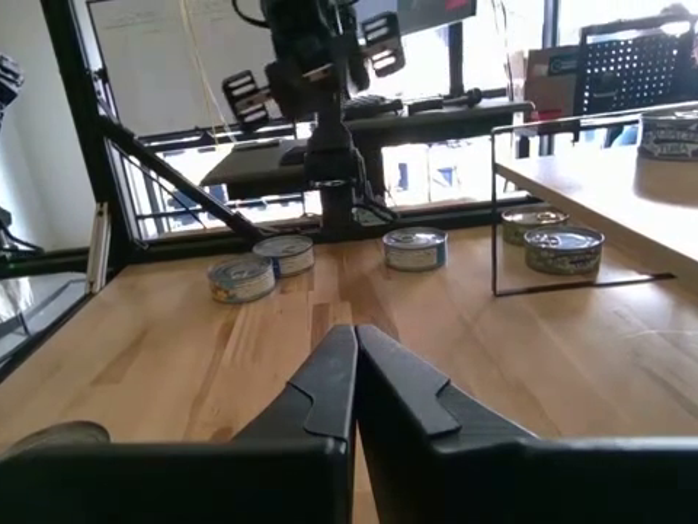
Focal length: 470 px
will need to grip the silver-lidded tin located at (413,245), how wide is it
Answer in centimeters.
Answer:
7.8 cm.
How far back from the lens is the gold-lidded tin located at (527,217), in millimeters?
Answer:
655 mm.
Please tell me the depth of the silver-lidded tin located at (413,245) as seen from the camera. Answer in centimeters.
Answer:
60.8 cm.
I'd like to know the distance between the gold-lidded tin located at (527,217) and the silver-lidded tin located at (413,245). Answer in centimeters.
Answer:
17.9 cm.
